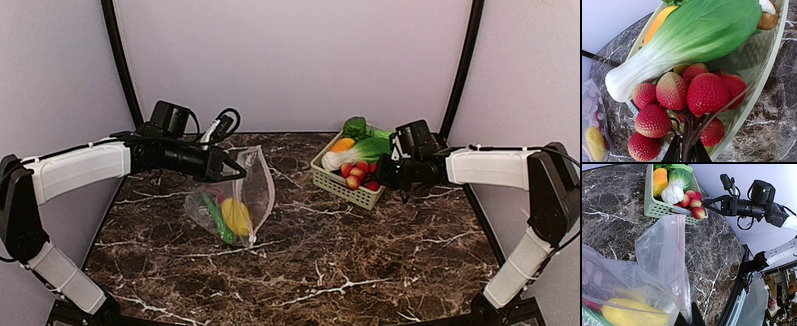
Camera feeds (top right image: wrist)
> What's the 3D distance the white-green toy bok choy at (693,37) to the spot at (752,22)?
About 72 millimetres apart.
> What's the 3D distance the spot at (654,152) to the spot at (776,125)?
About 178 millimetres apart.
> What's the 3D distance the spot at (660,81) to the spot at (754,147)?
About 172 millimetres apart.
